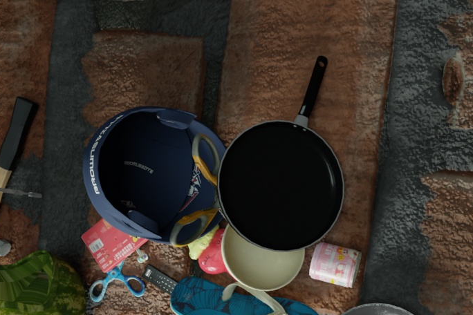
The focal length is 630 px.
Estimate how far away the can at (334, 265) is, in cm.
110.3
